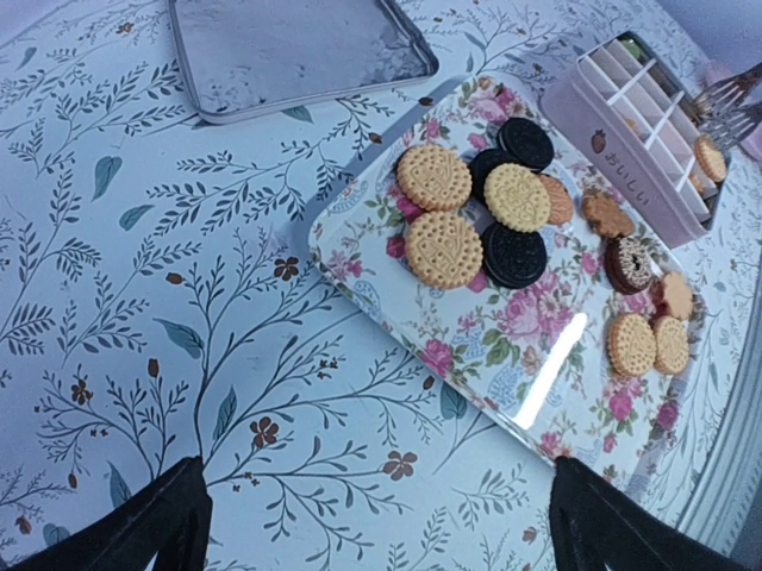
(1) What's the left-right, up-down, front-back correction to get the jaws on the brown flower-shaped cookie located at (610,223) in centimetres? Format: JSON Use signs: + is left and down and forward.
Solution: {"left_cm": -17.8, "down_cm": -0.9, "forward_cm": 20.7}
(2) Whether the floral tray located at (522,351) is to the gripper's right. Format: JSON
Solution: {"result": true}
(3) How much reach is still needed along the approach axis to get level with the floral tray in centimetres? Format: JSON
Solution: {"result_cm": 13.6}
